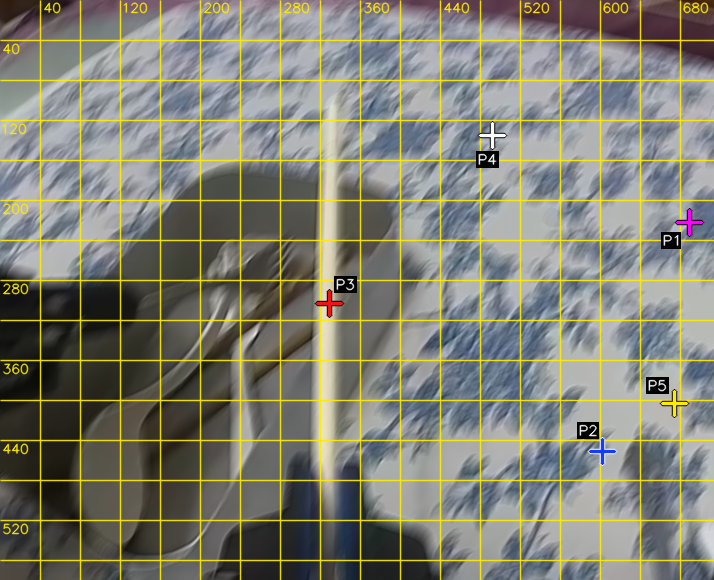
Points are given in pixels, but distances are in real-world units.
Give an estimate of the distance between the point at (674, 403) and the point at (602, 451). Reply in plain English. It's about 48 mm.
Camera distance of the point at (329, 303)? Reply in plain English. Roughly 140 mm from the viewpoint.
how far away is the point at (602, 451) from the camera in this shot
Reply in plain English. The camera is 234 mm from the point at (602, 451).
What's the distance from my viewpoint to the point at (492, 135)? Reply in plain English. Close to 418 mm.
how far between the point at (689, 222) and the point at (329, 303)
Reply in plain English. Best guess: 297 mm.
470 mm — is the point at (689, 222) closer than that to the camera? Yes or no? yes
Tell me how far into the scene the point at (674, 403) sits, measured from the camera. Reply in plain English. 246 mm, roughly.
